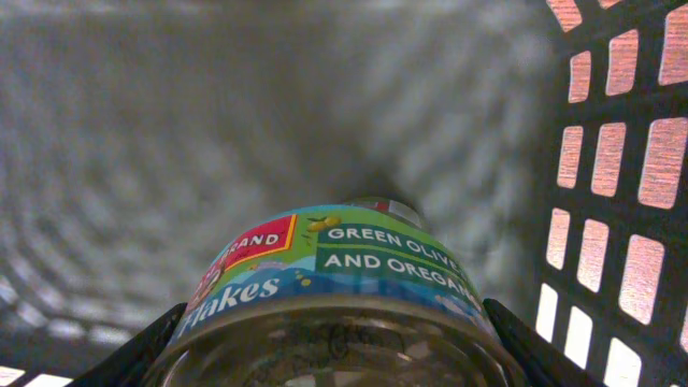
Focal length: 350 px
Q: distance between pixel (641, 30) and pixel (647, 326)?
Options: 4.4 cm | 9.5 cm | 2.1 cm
9.5 cm
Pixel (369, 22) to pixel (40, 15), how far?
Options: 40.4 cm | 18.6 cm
18.6 cm
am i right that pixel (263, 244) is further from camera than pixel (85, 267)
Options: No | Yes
No
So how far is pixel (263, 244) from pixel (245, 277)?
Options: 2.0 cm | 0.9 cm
0.9 cm
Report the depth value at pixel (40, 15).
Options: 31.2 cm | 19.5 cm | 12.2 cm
19.5 cm
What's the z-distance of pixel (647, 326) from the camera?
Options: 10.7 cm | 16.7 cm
10.7 cm
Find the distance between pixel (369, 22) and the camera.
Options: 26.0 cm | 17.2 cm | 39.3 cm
17.2 cm
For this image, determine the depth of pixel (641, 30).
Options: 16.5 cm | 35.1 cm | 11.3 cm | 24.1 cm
11.3 cm
